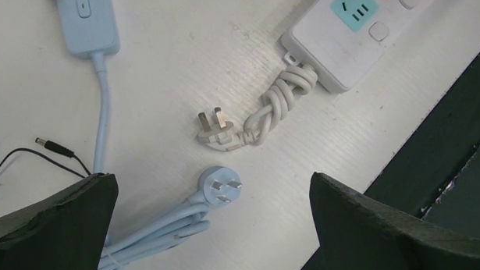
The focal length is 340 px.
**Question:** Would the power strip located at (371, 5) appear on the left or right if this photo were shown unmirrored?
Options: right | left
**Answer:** right

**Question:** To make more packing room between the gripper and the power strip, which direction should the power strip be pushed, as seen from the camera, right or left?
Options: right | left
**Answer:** right

